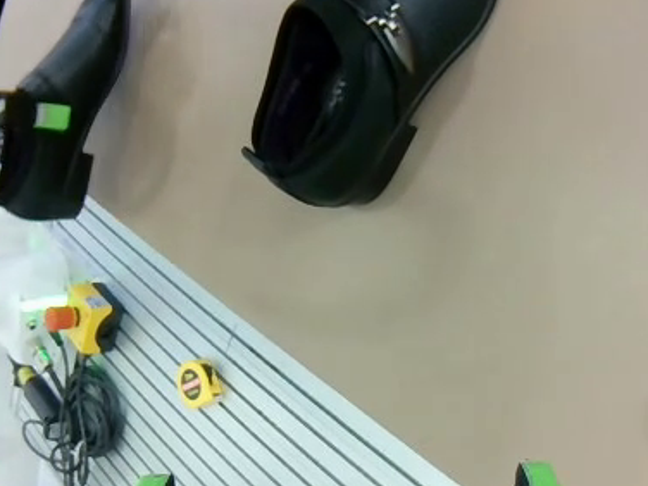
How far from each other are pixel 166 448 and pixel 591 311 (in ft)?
2.157

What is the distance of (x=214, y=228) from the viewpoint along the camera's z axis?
0.551m

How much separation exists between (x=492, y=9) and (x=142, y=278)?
2.056 feet

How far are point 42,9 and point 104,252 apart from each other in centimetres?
37.7

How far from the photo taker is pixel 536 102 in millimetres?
369

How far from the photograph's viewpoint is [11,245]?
2001mm

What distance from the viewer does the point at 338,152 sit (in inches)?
14.74

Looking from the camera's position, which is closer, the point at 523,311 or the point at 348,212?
the point at 523,311

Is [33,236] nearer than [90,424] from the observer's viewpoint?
No

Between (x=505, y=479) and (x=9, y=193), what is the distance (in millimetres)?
496

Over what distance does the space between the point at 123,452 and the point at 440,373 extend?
0.660 m

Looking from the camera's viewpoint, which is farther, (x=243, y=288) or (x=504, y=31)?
(x=243, y=288)

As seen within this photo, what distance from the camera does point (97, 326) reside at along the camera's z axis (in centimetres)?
85.2

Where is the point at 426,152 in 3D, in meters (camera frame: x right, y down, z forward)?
(0.069, -0.062, 0.419)

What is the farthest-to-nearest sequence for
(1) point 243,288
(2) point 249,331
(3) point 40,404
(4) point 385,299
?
(3) point 40,404 → (2) point 249,331 → (1) point 243,288 → (4) point 385,299

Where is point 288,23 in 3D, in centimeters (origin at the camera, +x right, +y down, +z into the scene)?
(-2.2, -13.5, 36.9)

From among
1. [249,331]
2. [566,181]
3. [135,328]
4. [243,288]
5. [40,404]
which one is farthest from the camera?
[40,404]

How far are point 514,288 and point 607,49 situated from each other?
160 millimetres

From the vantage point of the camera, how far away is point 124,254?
881mm

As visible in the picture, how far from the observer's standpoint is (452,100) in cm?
40.7

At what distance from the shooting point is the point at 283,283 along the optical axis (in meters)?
0.498

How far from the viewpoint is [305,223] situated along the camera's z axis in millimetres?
485

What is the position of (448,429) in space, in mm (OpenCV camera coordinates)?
(84, 125, 404)
